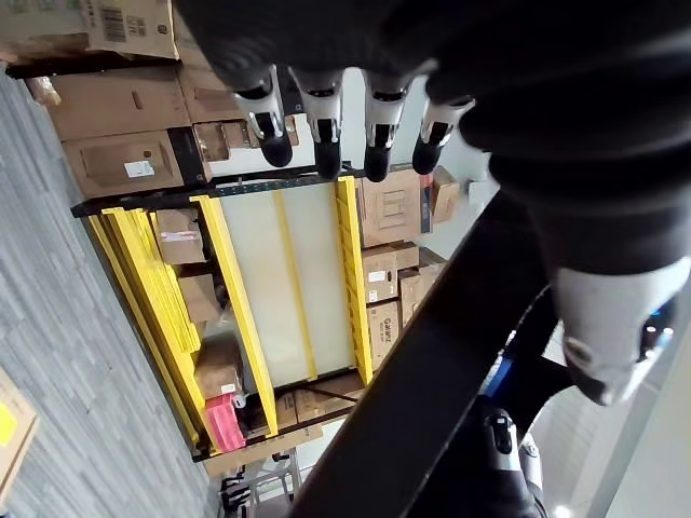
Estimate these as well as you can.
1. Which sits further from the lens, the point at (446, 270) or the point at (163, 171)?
point at (163, 171)
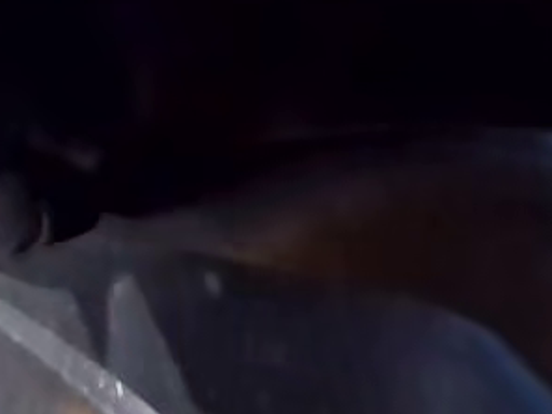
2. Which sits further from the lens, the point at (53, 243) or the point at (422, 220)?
point at (53, 243)
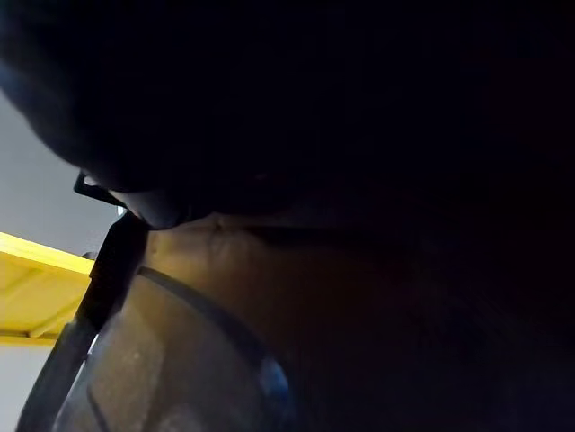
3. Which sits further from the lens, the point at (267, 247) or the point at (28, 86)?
point at (267, 247)
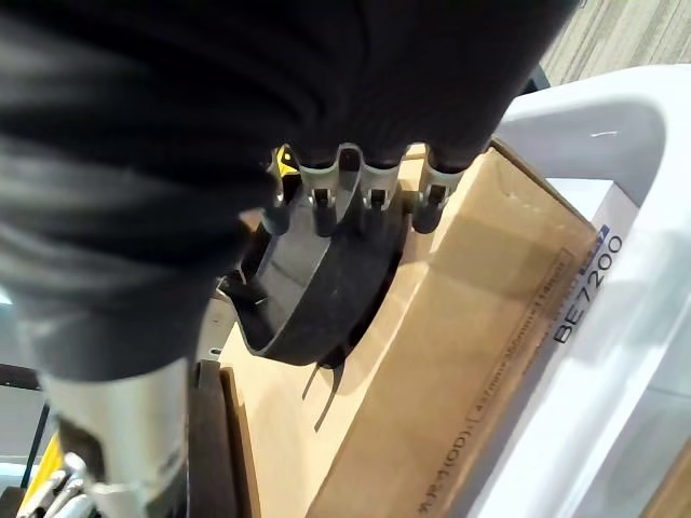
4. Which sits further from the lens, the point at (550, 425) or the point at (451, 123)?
point at (550, 425)
